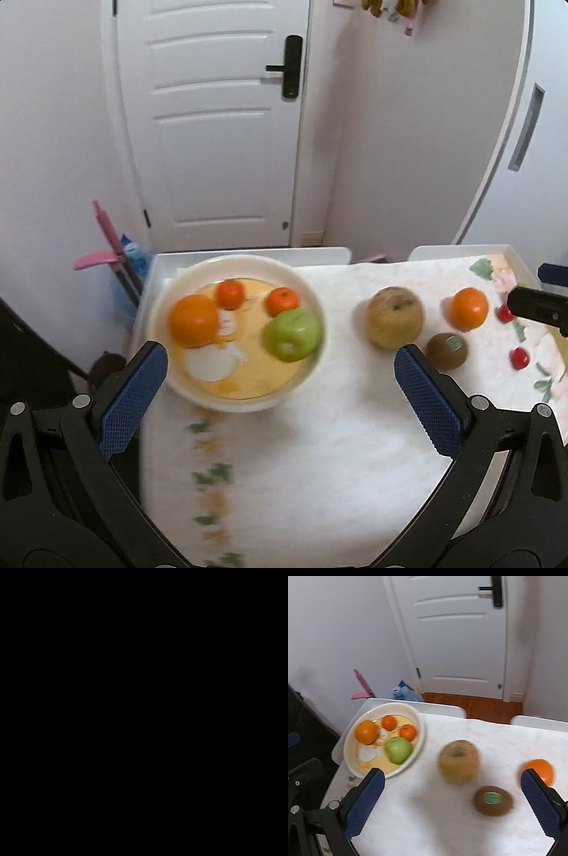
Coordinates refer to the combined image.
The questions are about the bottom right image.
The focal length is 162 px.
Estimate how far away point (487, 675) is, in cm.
123.6
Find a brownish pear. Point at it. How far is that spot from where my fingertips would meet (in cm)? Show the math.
Where the fingertips would meet: at (453, 768), depth ≈ 12.9 cm
Brownish pear: at (459, 762), depth ≈ 23.5 cm
Ahead = object depth - fingertip depth = 23.5 - 12.9 = 10.6 cm
Right of the fingertips ≈ 1.0 cm
Down from the fingertips ≈ 2.0 cm
Distance = √(ahead² + right² + down²) = √(10.6² + 1.0² + 2.0²) = 10.8 cm
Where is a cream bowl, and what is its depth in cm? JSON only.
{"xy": [419, 716], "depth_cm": 34.0}
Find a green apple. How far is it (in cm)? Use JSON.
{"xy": [398, 750], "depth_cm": 27.5}
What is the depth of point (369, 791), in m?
0.081
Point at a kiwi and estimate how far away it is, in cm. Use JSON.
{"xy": [493, 800], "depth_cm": 21.1}
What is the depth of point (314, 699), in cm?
56.6
